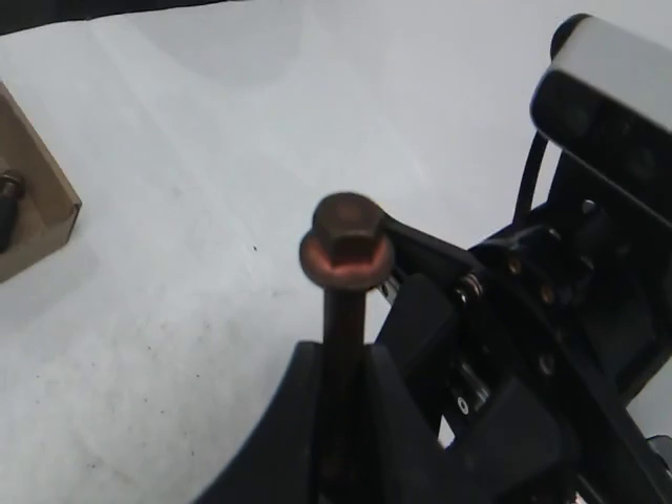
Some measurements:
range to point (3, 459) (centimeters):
28.2
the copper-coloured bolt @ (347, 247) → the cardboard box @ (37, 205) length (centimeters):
33.9
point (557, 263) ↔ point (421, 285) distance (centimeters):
4.7
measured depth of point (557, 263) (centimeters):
17.9
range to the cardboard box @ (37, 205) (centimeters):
36.0
